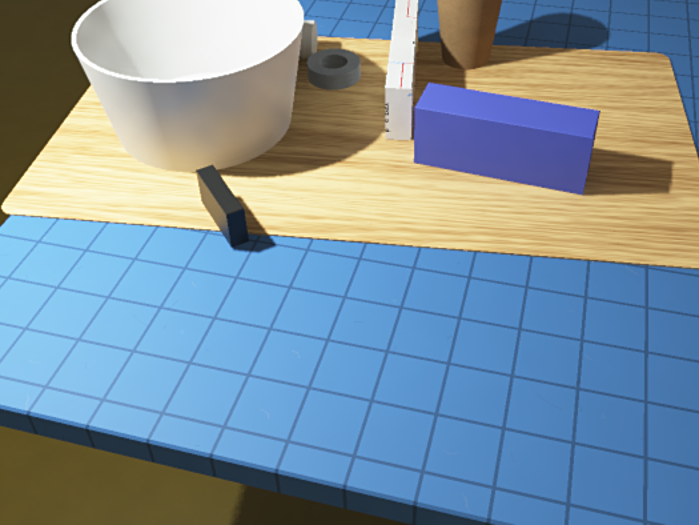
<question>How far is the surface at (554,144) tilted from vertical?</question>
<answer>Approx. 0 deg</answer>
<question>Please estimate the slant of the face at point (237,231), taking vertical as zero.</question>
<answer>Approx. 0 deg</answer>
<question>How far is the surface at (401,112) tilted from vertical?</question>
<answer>Approx. 0 deg</answer>
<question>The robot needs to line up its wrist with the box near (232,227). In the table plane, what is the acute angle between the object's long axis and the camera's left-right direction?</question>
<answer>Approx. 61 deg</answer>
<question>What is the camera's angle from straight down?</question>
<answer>Approx. 47 deg</answer>
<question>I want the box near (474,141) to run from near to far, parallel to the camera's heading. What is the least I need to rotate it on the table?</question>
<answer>Approx. 68 deg</answer>
